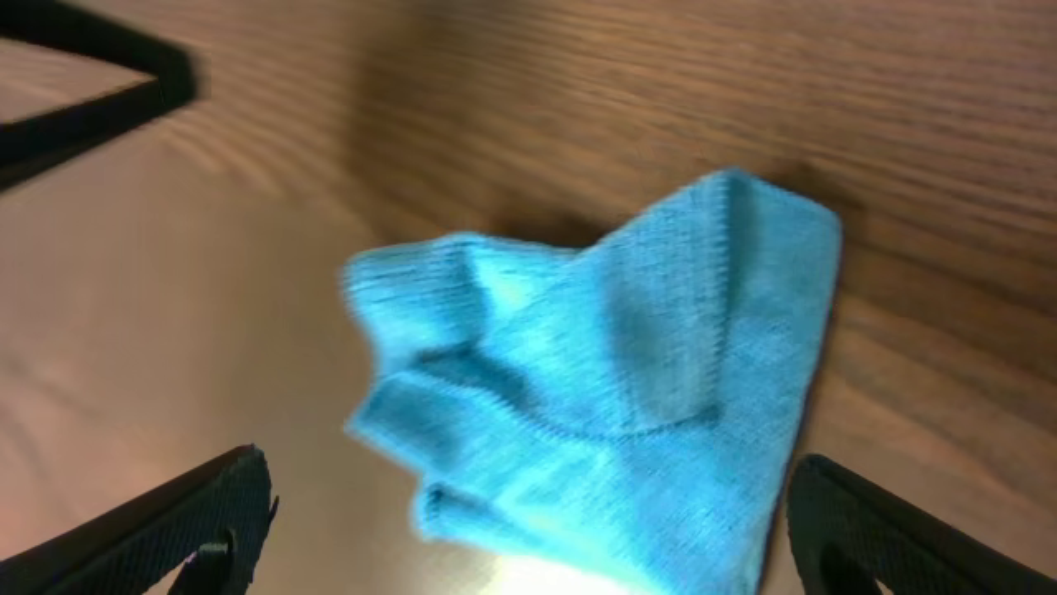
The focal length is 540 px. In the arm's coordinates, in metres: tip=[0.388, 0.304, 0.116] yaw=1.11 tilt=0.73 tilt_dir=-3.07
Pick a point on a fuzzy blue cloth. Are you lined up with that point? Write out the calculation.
Fuzzy blue cloth: at (585, 404)
Going straight down, the gripper lands at: (635, 450)
Offset right in the picture ≈ -0.015 m
Offset up in the picture ≈ 0.015 m
Picture right, in the arm's axes = (cos(yaw), sin(yaw)) = (cos(1.11), sin(1.11)) = (0.445, 0.896)
Picture up, in the arm's axes = (-sin(yaw), cos(yaw)) = (-0.896, 0.445)
Move = offset right * picture right + offset up * picture up = -0.015 * (0.445, 0.896) + 0.015 * (-0.896, 0.445) = (-0.020, -0.007) m
Target = tip + move = (0.388, 0.304) + (-0.020, -0.007) = (0.368, 0.297) m
Length of the move = sqrt((-0.020)^2 + (-0.007)^2) = 0.021 m
Lined up (within 0.02 m)? 0.021 >= 0.02, so no
